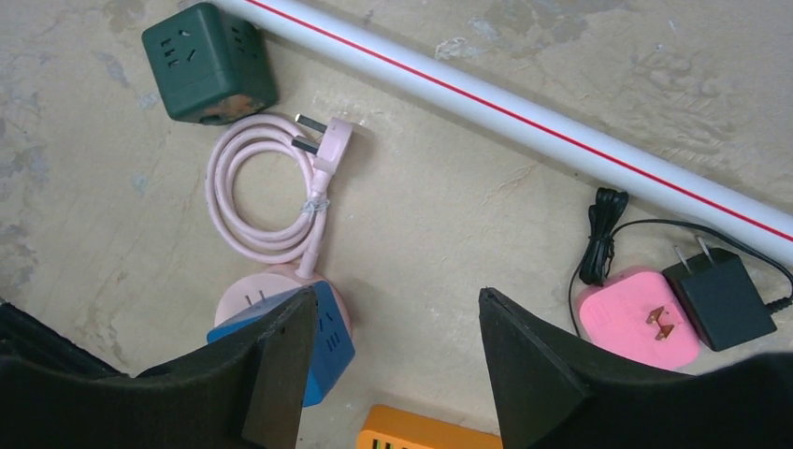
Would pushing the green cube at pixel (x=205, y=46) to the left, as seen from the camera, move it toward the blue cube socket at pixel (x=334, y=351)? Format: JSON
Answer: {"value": "no"}
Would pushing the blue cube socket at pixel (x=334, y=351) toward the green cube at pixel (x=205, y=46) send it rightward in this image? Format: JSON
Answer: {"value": "no"}
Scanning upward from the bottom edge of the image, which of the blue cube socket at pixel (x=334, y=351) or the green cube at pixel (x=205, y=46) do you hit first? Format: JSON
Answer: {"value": "the blue cube socket"}
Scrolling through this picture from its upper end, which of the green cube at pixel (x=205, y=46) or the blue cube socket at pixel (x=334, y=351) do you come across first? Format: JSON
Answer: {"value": "the green cube"}
